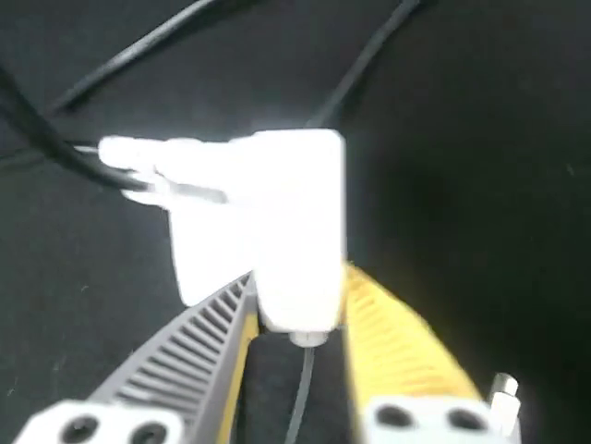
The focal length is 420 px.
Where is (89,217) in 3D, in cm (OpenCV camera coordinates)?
(-7.6, 0.0, 16.3)

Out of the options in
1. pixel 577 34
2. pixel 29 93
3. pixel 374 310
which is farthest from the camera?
pixel 29 93

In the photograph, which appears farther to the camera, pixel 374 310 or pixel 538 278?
pixel 538 278

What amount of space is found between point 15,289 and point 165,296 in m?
0.062

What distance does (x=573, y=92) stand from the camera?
142 mm

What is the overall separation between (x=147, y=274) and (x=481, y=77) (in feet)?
0.459

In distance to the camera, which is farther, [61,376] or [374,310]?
[61,376]

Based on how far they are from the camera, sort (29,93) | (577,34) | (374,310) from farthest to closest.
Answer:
(29,93) > (577,34) > (374,310)

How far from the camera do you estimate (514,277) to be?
0.146 metres

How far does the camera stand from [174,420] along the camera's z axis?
2.84 inches

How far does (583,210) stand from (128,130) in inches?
6.46

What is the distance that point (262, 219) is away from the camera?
0.106m

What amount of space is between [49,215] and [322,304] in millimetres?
118

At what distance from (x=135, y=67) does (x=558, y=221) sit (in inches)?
6.33

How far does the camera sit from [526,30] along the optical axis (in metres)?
0.143

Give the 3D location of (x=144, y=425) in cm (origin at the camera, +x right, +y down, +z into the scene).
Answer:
(-2.4, 3.5, 7.1)

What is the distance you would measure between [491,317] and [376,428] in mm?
96

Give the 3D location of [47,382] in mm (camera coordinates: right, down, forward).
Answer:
(-95, 66, 168)

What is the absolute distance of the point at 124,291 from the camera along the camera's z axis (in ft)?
0.533

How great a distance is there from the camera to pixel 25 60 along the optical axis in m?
0.163

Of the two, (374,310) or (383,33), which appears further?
(383,33)

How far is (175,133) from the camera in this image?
15.8 centimetres

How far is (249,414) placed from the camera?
159 millimetres
